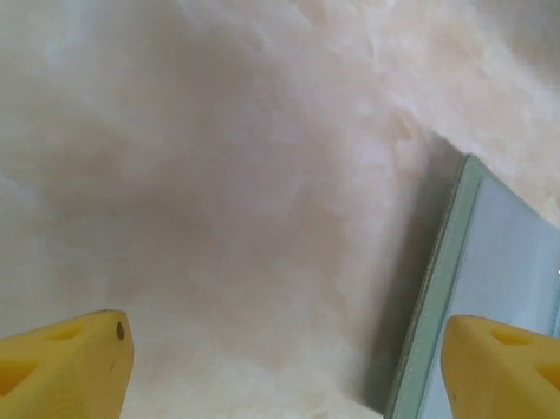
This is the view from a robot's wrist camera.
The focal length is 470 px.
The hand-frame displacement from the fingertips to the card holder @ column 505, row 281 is 3 inches right, 2 inches down and 3 inches forward.
